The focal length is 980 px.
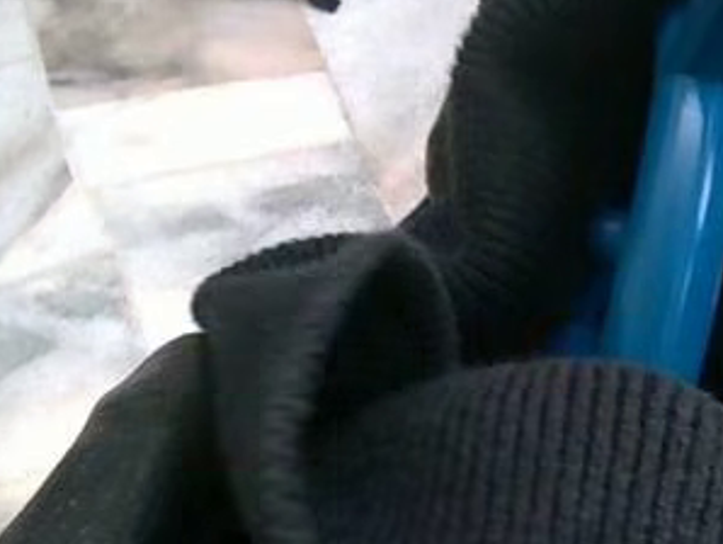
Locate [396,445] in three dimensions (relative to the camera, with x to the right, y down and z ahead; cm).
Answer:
(0.2, 1.2, 6.6)

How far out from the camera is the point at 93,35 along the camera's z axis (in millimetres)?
1197

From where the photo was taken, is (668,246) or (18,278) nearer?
(668,246)

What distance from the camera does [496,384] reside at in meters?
0.067

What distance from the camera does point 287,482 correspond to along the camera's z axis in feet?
0.198

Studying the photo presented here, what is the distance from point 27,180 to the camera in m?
1.086

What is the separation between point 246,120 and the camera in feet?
3.630

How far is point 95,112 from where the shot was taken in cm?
112.9

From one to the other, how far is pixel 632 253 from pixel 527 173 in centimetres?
1.7

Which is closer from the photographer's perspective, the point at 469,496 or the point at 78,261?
the point at 469,496

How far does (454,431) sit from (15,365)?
3.156 feet

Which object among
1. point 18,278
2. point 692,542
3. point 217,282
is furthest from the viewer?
point 18,278

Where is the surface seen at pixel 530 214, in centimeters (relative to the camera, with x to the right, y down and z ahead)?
(1.7, -0.6, 10.0)

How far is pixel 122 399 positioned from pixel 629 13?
5.7 cm

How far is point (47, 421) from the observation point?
36.66 inches

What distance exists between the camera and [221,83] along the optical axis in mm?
1140

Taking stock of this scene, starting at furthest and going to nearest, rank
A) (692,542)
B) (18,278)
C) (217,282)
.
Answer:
(18,278) > (217,282) > (692,542)

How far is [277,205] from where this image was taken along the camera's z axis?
1042mm

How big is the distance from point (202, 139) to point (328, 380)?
3.457 feet

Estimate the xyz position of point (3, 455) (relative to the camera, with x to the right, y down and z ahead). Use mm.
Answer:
(-322, 168, 917)
